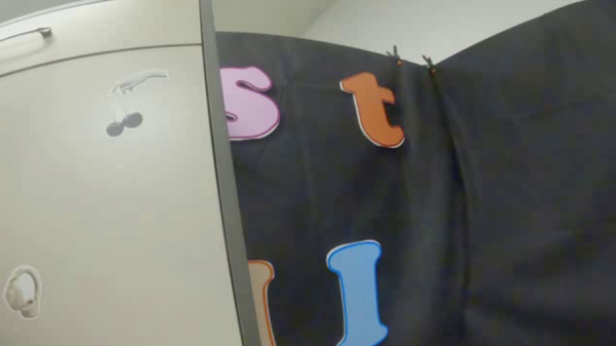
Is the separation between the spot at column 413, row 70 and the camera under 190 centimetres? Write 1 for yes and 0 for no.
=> 1
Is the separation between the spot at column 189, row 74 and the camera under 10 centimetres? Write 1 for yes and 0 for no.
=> 0
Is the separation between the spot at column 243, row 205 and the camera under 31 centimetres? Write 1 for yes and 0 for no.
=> 0
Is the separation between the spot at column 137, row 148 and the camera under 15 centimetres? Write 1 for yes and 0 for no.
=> 0
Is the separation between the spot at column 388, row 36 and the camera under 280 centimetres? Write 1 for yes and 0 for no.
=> 1
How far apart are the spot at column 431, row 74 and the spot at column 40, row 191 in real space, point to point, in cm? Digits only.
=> 114
